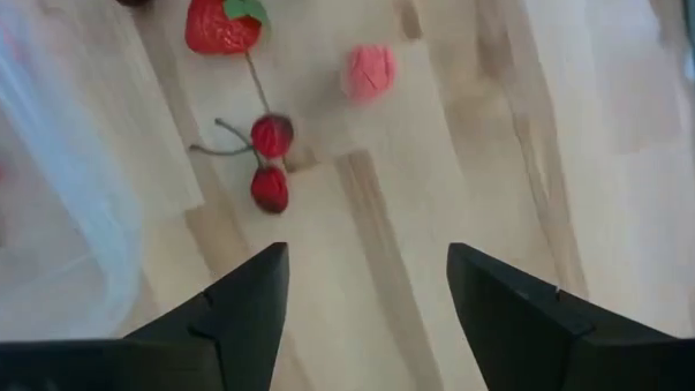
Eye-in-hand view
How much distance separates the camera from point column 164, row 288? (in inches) roughly 7.7 inches
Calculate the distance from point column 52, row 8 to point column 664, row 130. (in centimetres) roughly 32.6 centimetres
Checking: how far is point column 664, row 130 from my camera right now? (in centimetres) roughly 21.5 centimetres
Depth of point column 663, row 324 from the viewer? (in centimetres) roughly 24.0 centimetres
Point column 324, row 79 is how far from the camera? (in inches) roughly 7.4 inches
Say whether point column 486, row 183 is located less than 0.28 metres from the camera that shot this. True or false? true
